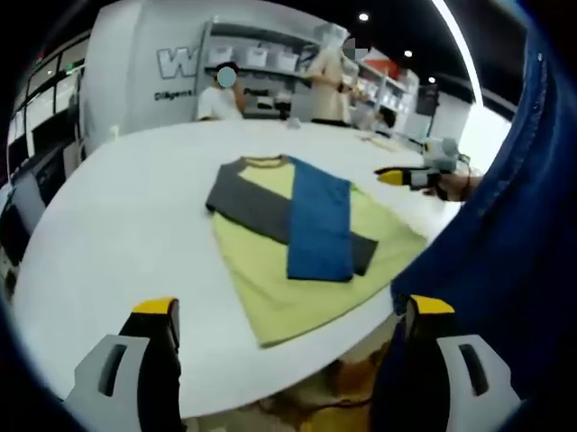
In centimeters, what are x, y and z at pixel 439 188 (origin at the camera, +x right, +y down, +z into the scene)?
(30.5, -5.7, 30.9)

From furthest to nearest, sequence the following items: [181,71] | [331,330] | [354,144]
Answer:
[181,71]
[354,144]
[331,330]

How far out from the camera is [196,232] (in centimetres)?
26.2

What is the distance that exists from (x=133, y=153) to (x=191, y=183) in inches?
15.75

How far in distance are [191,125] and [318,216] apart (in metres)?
0.926

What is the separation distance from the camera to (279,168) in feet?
1.608

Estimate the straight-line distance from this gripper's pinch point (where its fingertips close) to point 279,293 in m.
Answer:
0.092

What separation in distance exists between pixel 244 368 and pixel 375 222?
33.8cm

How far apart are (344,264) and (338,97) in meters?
1.546

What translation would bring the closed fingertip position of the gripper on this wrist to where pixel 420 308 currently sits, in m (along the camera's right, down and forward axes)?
(0.073, 0.001, -0.045)

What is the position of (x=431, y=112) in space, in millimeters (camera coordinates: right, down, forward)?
(1405, -1046, 1346)

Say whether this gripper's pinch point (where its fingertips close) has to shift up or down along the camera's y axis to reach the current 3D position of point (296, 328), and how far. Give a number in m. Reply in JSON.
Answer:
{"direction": "down", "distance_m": 0.067}

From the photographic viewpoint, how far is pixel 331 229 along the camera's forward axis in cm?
31.3

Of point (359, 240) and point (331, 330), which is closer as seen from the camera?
point (331, 330)

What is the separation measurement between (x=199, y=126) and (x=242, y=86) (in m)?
2.049

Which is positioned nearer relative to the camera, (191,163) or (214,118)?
(191,163)

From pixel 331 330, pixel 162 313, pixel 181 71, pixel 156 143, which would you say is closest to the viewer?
pixel 162 313

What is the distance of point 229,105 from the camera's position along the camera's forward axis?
1.444m

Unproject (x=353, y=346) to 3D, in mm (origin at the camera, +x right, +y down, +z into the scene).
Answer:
(66, 141, 164)

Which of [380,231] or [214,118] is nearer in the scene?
[380,231]

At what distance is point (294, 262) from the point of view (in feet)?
0.805

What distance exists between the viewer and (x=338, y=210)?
1.211 feet

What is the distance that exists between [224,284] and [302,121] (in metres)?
2.501

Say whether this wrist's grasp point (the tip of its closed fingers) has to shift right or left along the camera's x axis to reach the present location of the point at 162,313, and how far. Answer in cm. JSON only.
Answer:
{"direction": "left", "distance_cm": 6.4}

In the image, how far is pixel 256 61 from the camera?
168.6 cm

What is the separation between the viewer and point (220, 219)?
282 mm

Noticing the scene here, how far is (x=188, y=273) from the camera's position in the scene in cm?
20.4
